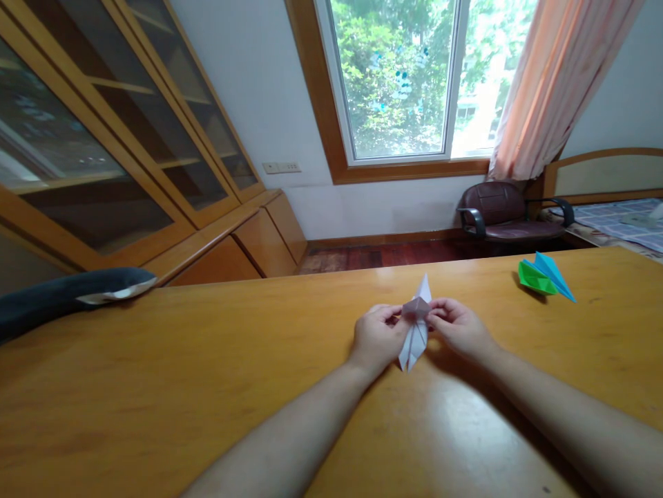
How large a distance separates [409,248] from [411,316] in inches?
64.33

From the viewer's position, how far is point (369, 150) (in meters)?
5.006

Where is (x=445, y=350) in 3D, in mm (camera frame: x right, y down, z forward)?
(186, 225, 325)

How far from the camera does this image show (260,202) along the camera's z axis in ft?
4.806

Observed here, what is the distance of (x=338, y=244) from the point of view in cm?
202.7

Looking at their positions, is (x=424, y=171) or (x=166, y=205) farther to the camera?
(x=424, y=171)

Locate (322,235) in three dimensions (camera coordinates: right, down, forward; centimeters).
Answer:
(-7.2, -16.8, 205.0)

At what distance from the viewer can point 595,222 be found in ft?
3.288

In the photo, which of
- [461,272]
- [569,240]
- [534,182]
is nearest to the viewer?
[461,272]

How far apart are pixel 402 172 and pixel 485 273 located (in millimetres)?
1352

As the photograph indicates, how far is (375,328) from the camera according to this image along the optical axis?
11.85 inches

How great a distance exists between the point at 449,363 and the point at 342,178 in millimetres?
1616

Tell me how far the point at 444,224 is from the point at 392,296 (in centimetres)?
153.6

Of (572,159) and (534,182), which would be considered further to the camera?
(534,182)

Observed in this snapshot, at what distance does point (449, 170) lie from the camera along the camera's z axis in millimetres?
1459

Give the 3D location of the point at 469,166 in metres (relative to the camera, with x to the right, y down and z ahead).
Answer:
(1.022, -0.836, 1.426)

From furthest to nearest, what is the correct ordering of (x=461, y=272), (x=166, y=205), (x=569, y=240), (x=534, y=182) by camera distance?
(x=534, y=182) > (x=569, y=240) > (x=166, y=205) > (x=461, y=272)

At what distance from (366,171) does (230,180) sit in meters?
0.845

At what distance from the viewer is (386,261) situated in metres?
1.749

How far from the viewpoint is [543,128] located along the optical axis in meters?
1.071

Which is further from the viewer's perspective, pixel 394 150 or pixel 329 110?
pixel 394 150

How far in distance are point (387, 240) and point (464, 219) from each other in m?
0.710

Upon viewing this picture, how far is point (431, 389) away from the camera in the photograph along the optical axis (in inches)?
11.52
